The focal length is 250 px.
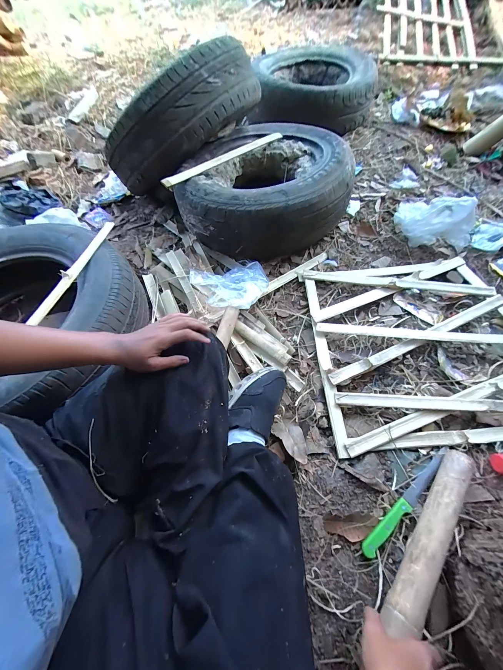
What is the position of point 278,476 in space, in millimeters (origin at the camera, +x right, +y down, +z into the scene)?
(50, 255, 453)

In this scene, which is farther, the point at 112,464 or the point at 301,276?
the point at 301,276

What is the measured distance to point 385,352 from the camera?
617mm

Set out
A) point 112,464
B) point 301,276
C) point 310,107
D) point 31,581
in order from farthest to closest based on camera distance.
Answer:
point 310,107
point 301,276
point 112,464
point 31,581

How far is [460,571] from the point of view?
369 millimetres

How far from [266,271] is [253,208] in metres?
0.184

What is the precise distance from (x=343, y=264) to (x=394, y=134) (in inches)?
34.76

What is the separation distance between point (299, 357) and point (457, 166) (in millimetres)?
1142

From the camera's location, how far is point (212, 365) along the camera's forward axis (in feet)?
1.514

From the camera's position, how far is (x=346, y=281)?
750 mm

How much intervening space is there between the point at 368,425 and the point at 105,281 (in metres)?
0.665

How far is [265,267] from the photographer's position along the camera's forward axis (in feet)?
2.613

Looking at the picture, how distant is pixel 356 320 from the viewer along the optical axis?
68.3 cm

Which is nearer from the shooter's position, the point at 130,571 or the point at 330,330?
the point at 130,571

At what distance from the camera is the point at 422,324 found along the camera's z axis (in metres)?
0.673

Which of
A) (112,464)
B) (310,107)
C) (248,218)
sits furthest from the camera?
(310,107)

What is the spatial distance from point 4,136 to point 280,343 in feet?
6.072

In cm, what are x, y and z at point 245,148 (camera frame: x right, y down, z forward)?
(-1.9, -64.5, 86.5)

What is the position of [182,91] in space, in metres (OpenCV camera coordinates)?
(-0.194, -0.685, 0.705)

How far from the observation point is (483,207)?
898 mm

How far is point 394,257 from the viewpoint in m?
0.808

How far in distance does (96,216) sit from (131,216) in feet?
0.513

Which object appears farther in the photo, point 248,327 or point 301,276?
point 301,276
